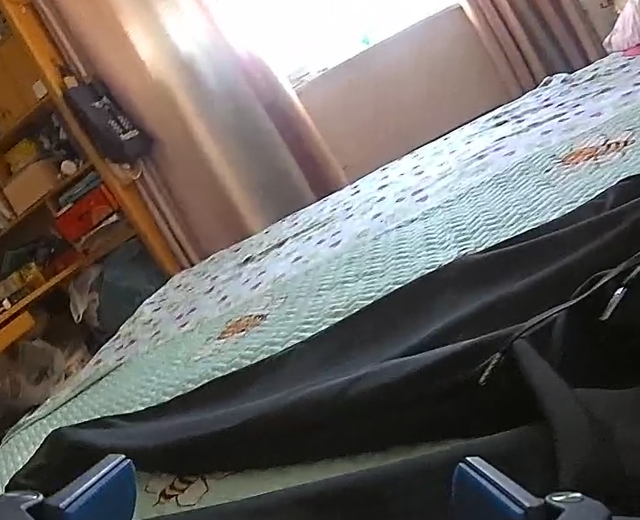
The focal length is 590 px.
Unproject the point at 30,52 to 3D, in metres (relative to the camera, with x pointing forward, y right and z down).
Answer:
(2.280, -1.225, -0.925)

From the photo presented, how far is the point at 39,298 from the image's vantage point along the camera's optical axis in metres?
2.362

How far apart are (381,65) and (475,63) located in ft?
1.336

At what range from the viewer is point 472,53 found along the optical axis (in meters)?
2.447

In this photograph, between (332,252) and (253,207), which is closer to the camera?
(332,252)

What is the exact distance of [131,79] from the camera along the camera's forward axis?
8.263 feet

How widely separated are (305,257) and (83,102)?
1709 millimetres

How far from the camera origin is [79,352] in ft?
8.011

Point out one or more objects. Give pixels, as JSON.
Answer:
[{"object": "green quilt", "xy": [377, 249]}]

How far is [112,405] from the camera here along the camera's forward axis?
0.860 metres

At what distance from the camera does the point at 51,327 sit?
2.466 meters

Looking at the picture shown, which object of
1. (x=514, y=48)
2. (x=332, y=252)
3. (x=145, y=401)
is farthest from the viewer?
(x=514, y=48)

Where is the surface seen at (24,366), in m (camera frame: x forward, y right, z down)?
(2.297, -1.244, 0.428)

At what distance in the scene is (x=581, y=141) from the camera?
85.9 centimetres

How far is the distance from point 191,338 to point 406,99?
71.84 inches

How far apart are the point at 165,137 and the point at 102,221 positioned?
0.459 m

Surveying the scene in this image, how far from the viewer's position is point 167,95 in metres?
2.516

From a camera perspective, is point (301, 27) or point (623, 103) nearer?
point (623, 103)
